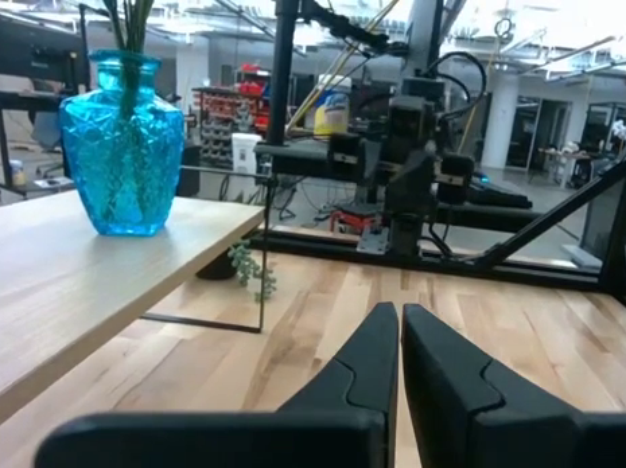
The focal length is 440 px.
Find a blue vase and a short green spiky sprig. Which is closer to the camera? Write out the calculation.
Blue vase: pixel (121, 125), depth ≈ 29.9 cm
Short green spiky sprig: pixel (247, 268), depth ≈ 61.5 cm
Comparison: 29.9 < 61.5
Answer: blue vase
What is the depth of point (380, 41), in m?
1.12
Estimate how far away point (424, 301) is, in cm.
62.4
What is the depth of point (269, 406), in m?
0.38
